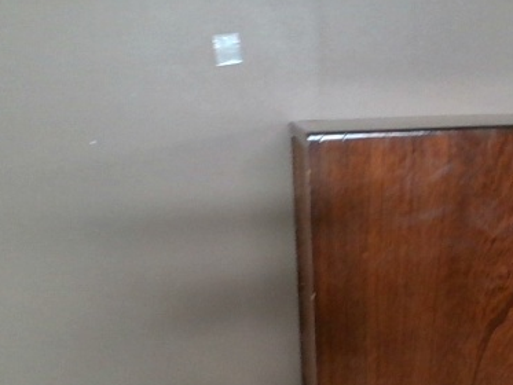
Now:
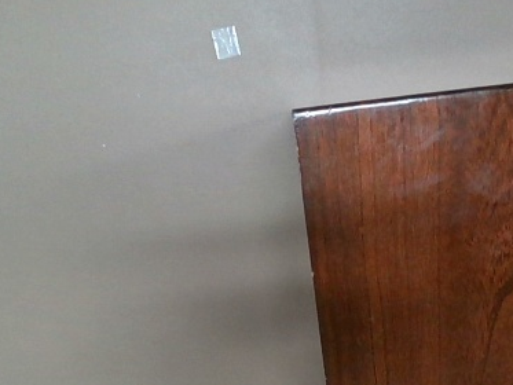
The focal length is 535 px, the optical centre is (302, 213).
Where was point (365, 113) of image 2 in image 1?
[378, 142]
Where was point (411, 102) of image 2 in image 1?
[424, 134]
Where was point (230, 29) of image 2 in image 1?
[232, 36]
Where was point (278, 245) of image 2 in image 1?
[264, 255]
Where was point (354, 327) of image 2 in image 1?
[349, 350]
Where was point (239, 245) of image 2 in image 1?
[226, 253]
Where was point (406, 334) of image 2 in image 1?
[398, 359]
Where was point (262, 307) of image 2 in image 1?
[243, 315]
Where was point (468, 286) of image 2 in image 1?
[461, 316]
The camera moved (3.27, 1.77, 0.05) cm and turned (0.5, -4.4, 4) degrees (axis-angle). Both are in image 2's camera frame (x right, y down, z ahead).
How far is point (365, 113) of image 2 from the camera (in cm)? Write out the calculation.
Same point in image 1: (378, 142)
Lens distortion: small
With the camera's turn undone = (378, 142) rotated by (-0.5, 4.4, -4) degrees = (415, 139)
Shift in x = 415 - 365 = 50 px
Pixels from centre = 415 - 302 = 113 px
Depth = (focal length · move right - pixels from centre · move ahead) / shift = (535 · 3.27 - 113 · 0.05) / 50 = (1749.45 - 5.65) / 50 = 1743.8 / 50 = 34.9 cm
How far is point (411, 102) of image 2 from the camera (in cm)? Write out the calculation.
Same point in image 1: (424, 134)
Lens distortion: small
With the camera's turn undone = (424, 134) rotated by (-0.5, 4.4, -4) degrees = (462, 127)
Shift in x = 462 - 411 = 51 px
Pixels from centre = 462 - 302 = 160 px
Depth = (focal length · move right - pixels from centre · move ahead) / shift = (535 · 3.27 - 160 · 0.05) / 51 = (1749.45 - 8) / 51 = 1741.45 / 51 = 34.1 cm
